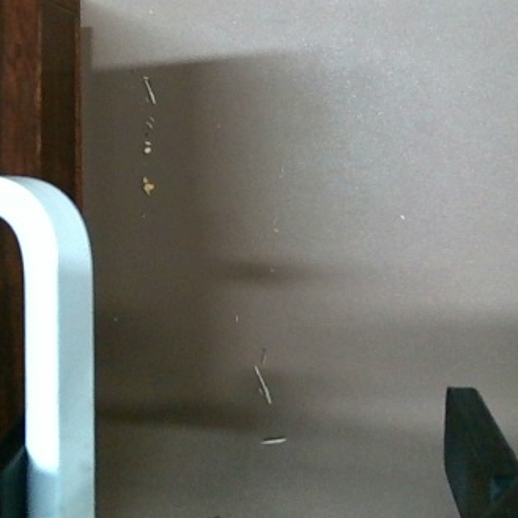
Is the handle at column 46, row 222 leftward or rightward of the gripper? left
